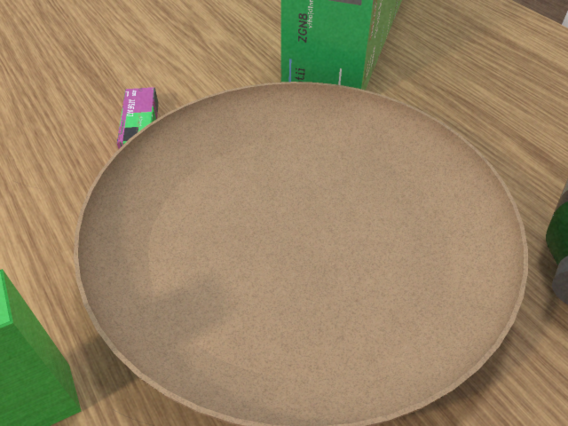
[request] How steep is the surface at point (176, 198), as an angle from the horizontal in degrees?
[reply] 0°
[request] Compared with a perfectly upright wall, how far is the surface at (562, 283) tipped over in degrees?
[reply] 0°
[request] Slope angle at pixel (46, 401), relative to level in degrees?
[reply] 90°
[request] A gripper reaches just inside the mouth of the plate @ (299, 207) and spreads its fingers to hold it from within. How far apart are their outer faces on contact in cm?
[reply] 24.9 centimetres
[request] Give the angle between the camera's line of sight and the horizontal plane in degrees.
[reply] 48°
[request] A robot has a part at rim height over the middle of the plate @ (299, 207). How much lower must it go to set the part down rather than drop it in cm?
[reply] 2.6 centimetres
